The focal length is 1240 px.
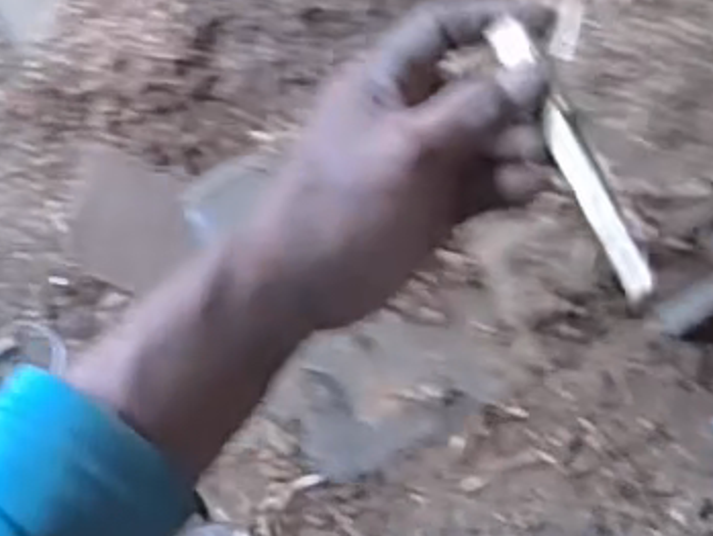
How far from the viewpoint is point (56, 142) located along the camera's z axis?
1.429m

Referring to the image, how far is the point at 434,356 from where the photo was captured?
0.714m

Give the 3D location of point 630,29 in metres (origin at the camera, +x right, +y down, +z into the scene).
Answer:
(0.161, -0.140, 0.724)

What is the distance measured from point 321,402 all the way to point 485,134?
31.0 cm

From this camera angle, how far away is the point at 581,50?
2.426 feet

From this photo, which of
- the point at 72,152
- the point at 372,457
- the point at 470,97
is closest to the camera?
the point at 470,97

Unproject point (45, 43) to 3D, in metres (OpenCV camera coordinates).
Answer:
(-0.353, -0.255, 1.431)

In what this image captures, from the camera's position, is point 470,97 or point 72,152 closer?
point 470,97

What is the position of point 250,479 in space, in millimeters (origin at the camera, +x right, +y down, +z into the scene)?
(-115, 231, 1365)

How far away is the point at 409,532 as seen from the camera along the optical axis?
4.473 feet

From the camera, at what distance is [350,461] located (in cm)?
71.2

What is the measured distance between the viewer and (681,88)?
718 millimetres

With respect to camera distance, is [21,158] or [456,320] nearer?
[456,320]

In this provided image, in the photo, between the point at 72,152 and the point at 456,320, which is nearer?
the point at 456,320

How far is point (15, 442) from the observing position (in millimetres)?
419

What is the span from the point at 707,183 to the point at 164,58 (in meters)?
0.780

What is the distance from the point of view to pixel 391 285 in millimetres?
486

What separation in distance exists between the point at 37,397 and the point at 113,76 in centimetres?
98.6

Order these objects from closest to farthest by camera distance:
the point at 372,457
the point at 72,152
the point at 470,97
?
the point at 470,97, the point at 372,457, the point at 72,152

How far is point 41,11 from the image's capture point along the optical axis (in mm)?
1432

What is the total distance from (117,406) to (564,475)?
978 millimetres

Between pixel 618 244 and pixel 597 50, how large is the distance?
31.7 cm

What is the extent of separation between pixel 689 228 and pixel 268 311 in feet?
1.107
